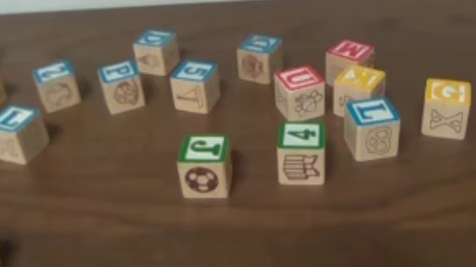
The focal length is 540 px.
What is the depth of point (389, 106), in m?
0.36
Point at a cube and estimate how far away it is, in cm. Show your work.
Pixel: (205, 160)
Edges: (205, 134), (205, 198)
Size in the image = 198 - 134 = 64 px
Real size ≈ 4.1 cm
Depth = focal length * real size / size in the image = 540 * 4.1 / 64 = 34.6 cm
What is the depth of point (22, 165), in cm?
39.5
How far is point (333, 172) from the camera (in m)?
0.36
